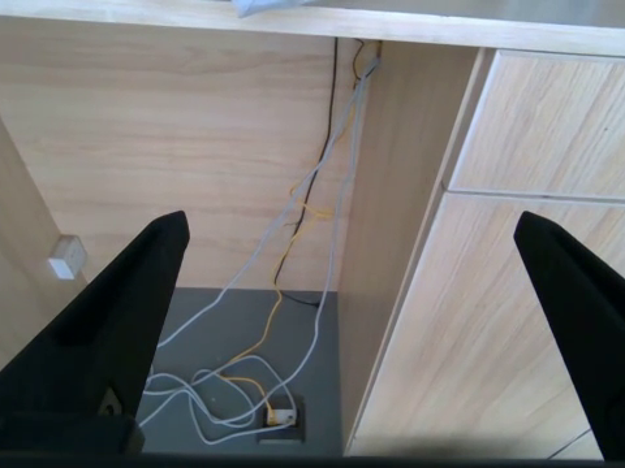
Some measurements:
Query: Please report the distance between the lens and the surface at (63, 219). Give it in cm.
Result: around 114.5 cm
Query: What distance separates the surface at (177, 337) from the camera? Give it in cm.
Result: around 121.5 cm
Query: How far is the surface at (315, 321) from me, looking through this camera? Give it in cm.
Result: around 124.1 cm
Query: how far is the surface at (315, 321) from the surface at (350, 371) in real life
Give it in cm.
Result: around 33.6 cm
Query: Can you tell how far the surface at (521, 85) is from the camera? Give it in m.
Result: around 0.277 m
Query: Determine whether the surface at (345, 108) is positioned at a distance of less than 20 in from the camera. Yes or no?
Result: no
